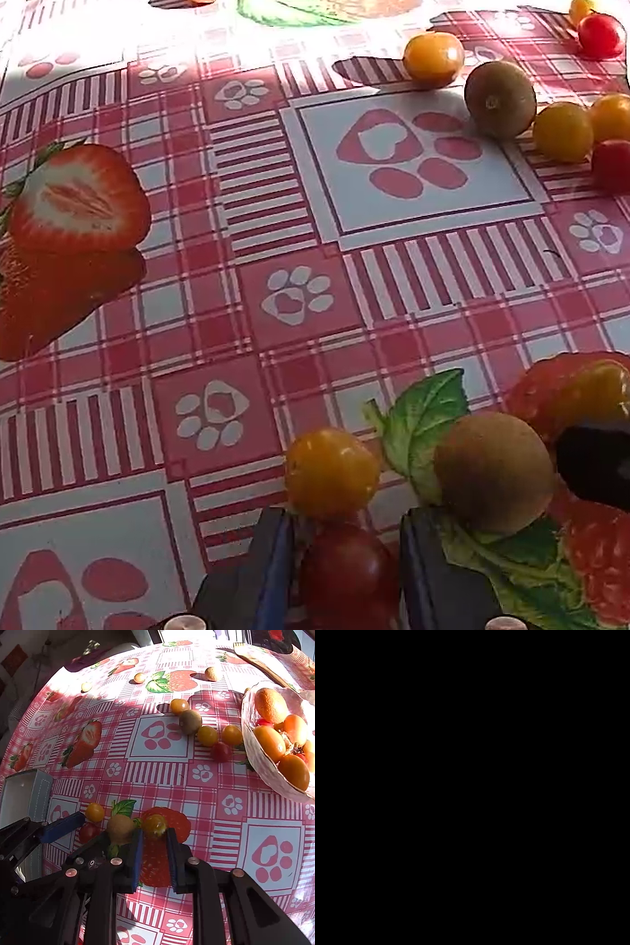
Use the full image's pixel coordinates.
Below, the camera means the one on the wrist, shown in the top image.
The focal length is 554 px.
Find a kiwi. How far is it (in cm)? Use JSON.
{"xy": [492, 462], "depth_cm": 11.7}
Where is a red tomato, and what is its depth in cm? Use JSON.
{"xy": [348, 578], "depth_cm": 10.9}
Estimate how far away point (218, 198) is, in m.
0.165
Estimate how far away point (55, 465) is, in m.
0.133
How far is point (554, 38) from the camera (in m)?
0.205
